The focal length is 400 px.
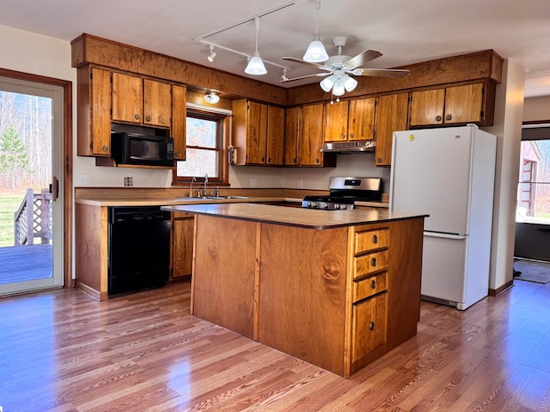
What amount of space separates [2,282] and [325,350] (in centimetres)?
312

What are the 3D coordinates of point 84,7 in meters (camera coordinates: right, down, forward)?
(-1.49, -1.55, 3.11)

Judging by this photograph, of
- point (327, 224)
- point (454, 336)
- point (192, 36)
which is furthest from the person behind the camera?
point (192, 36)

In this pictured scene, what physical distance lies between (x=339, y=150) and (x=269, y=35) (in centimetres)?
194

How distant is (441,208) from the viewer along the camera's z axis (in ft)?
12.3

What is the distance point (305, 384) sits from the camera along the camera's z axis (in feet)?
7.40

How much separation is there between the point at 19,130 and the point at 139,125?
109 cm

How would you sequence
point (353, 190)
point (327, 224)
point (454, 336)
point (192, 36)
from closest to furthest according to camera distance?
point (327, 224) → point (454, 336) → point (192, 36) → point (353, 190)

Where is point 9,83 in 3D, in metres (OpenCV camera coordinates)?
(-2.45, -1.13, 3.67)

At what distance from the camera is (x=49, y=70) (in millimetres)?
3845

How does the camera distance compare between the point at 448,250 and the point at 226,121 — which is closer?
the point at 448,250

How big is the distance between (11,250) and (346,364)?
3306mm

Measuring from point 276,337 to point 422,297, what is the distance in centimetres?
190

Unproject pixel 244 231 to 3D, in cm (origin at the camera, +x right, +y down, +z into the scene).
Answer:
(-22, 18, 290)

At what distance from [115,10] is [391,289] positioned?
2988 mm

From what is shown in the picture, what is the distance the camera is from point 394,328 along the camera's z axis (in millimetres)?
2759

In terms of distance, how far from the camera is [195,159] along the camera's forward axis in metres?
5.20

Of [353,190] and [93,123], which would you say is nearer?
[93,123]

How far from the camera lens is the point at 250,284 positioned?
2872mm

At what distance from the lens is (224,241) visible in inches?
120

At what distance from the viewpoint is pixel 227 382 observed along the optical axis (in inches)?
89.2

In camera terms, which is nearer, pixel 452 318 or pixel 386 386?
pixel 386 386

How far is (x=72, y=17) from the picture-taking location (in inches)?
130
